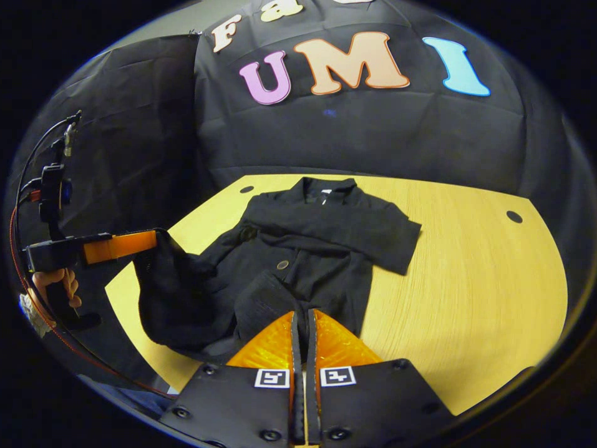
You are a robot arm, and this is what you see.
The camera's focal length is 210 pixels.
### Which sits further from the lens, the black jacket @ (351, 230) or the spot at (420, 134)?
the spot at (420, 134)

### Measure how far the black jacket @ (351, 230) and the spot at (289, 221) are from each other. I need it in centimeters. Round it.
About 10 centimeters.

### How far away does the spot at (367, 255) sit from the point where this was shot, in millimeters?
271 millimeters, roughly.

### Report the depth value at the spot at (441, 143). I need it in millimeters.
Around 506 millimeters.

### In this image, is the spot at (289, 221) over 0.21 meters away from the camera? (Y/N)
Y

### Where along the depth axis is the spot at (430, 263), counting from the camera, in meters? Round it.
The depth is 0.25 meters.

